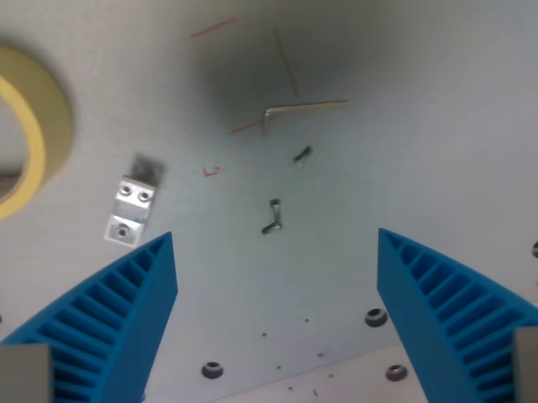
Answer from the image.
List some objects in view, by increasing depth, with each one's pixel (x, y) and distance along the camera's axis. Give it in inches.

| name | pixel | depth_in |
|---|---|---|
| yellow masking tape roll | [43, 113] | 11.5 |
| silver metal bracket | [134, 198] | 12.8 |
| small metal screw | [143, 196] | 12.9 |
| silver metal bracket | [276, 225] | 14.5 |

